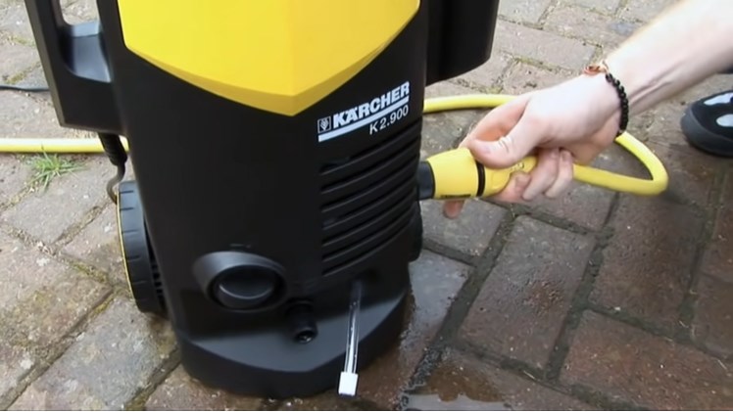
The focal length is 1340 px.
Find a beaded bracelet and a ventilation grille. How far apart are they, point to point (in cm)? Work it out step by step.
Beaded bracelet: at (617, 89), depth ≈ 140.2 cm
Ventilation grille: at (367, 198), depth ≈ 129.8 cm
Gap in the image plane ≈ 28.5 cm
Depth gap = 140.2 - 129.8 = 10.4 cm
Distance = sqrt(gap in the image plane^2 + depth gap^2) = sqrt(28.5^2 + 10.4^2) = 30.3 cm
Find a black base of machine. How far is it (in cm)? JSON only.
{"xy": [265, 343], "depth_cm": 141.4}
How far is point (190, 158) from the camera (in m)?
1.220
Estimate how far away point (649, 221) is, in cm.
167.5
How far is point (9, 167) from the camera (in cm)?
173.8
